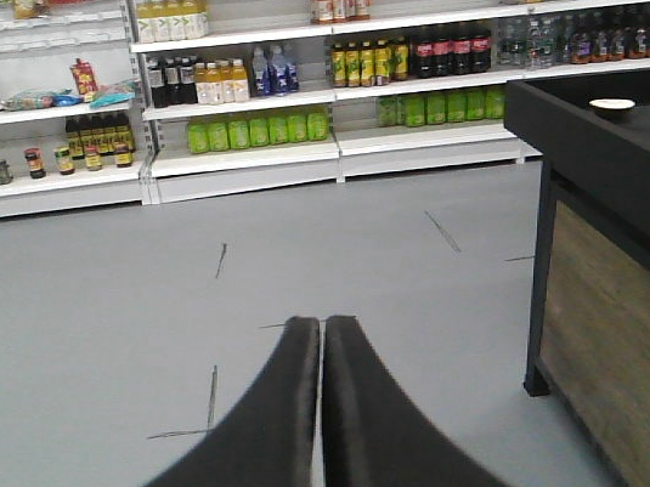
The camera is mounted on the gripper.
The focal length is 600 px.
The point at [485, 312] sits 1.835 m from the camera.
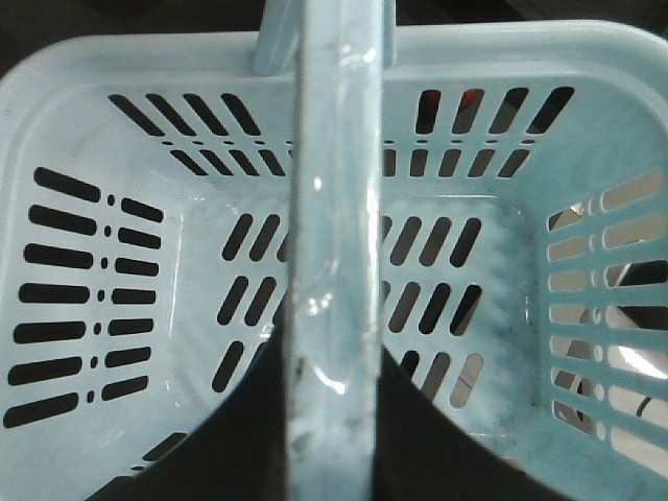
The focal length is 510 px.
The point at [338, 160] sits 0.085 m from the camera.
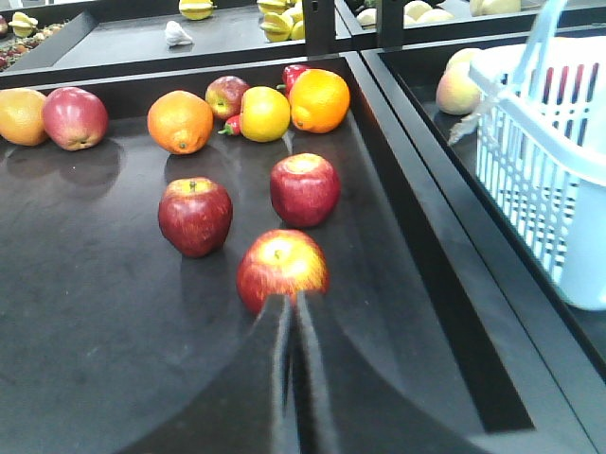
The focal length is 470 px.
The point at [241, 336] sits 0.409 m from the camera.
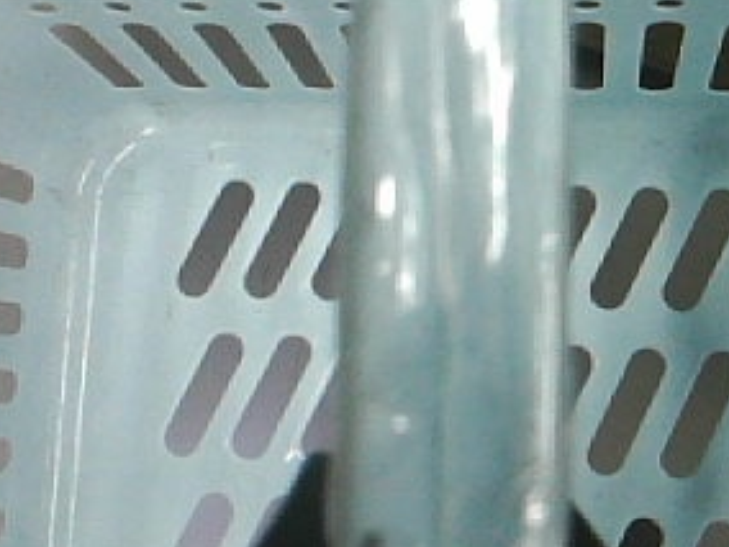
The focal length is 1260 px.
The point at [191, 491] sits 0.324 m from the camera.
